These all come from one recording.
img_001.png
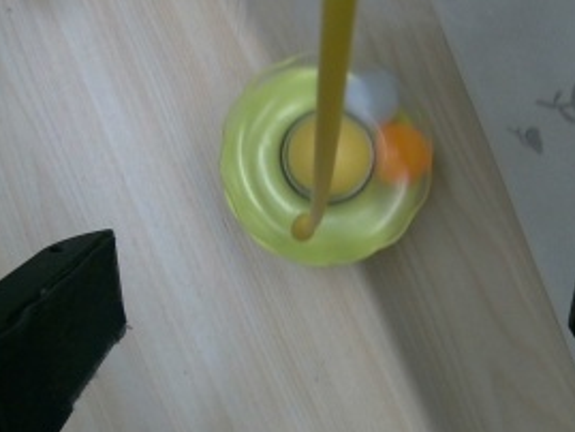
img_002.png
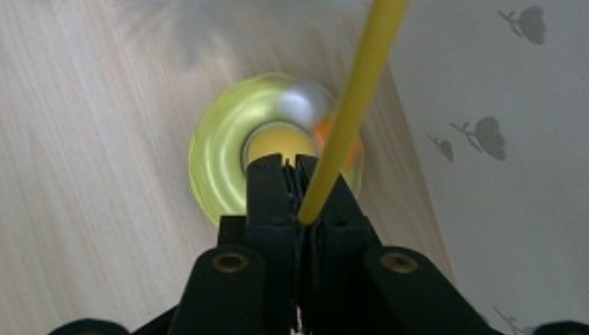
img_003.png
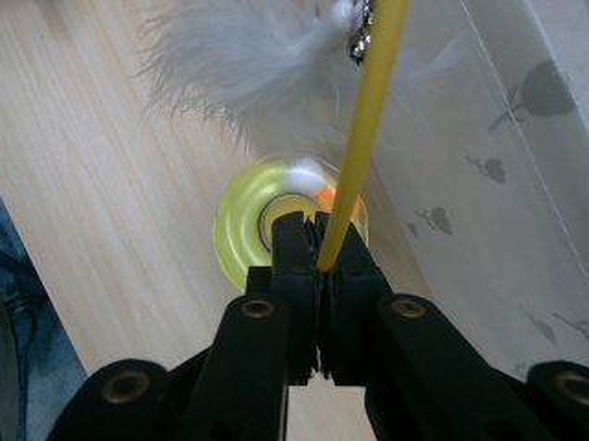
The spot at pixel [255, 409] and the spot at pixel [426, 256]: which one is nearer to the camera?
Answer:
The spot at pixel [255, 409]
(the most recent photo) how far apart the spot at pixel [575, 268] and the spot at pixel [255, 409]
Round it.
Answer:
6 inches
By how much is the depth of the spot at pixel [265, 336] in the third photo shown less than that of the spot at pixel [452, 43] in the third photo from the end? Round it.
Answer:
6 inches
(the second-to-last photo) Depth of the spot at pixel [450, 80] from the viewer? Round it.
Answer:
8 inches
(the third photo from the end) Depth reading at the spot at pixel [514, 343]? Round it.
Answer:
9 inches
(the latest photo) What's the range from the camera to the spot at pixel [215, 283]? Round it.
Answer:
12 inches
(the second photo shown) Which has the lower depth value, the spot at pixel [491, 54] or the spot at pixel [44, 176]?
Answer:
The spot at pixel [491, 54]
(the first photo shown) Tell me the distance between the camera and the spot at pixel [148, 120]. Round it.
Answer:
9 inches
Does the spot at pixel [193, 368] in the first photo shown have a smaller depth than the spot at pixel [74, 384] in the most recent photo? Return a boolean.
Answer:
True
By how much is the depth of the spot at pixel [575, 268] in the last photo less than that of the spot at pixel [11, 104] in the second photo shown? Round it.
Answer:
4 inches
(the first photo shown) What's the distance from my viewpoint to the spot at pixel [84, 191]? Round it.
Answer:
9 inches
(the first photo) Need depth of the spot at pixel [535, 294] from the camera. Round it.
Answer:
9 inches
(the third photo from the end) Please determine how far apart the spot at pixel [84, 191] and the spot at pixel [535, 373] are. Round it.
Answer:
10 inches
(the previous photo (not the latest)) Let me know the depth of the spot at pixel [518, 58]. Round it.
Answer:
6 inches
